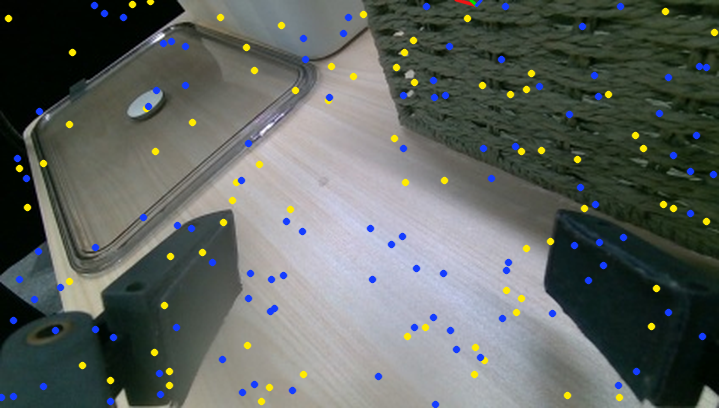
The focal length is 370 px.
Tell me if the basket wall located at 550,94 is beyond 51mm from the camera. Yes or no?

Yes.

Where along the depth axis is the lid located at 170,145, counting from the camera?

276mm.

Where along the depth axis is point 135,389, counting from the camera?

63mm.

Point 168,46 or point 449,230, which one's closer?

Point 449,230.

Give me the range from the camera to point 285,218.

192mm.

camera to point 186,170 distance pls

249mm.

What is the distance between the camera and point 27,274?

1333mm.

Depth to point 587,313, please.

80mm.

